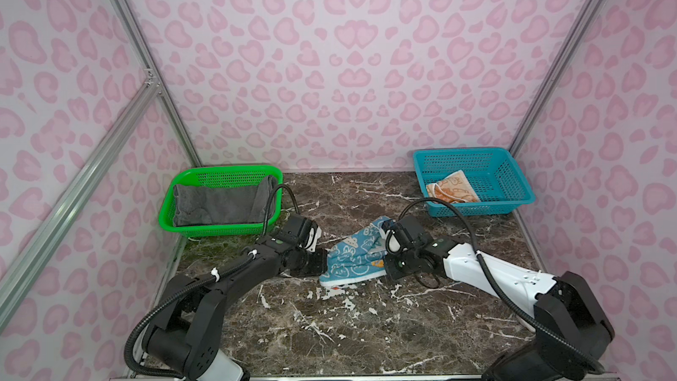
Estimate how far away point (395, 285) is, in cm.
93.2
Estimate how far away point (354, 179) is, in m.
1.21
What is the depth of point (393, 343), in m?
0.83
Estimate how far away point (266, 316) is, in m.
0.88
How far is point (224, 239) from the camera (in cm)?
103.8
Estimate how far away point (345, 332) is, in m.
0.85
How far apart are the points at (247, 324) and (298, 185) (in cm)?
52.0
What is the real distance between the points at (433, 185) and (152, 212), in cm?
87.8
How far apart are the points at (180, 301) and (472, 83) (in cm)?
98.8
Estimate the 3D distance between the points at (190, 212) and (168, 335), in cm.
61.2
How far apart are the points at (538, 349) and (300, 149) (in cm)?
92.9
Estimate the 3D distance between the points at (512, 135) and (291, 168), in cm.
83.3
